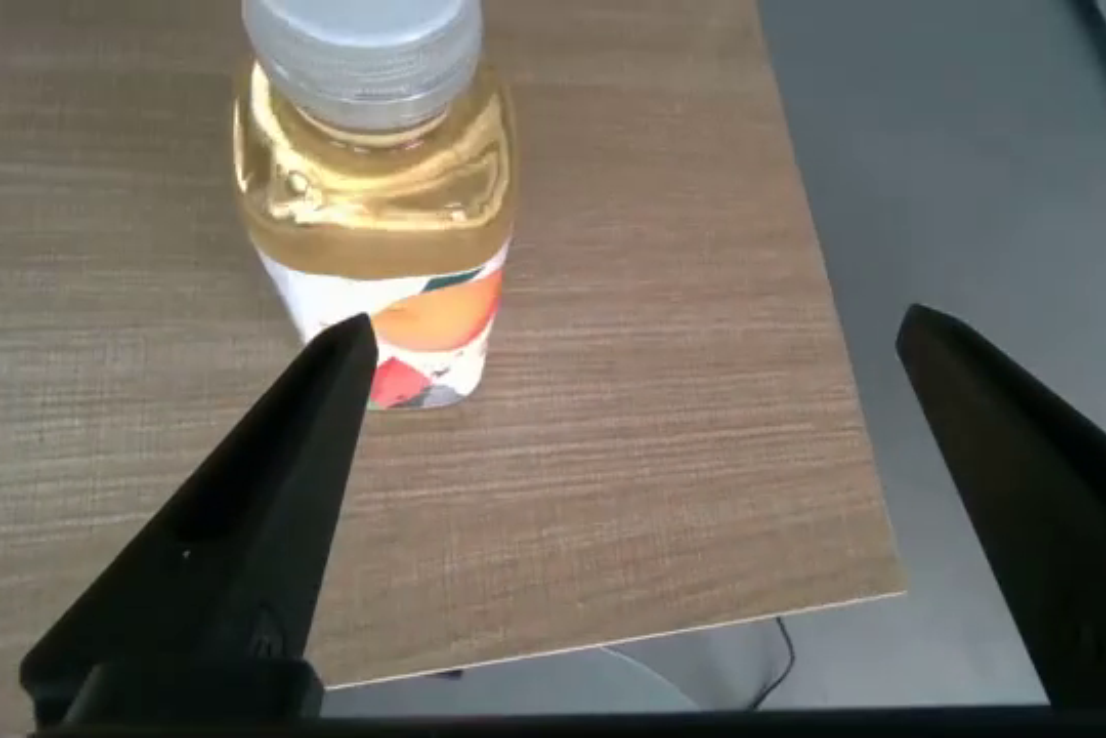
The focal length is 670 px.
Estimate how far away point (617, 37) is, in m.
0.345
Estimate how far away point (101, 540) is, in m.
0.227
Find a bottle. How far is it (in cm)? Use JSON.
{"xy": [371, 109], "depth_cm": 12.7}
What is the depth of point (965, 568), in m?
1.131
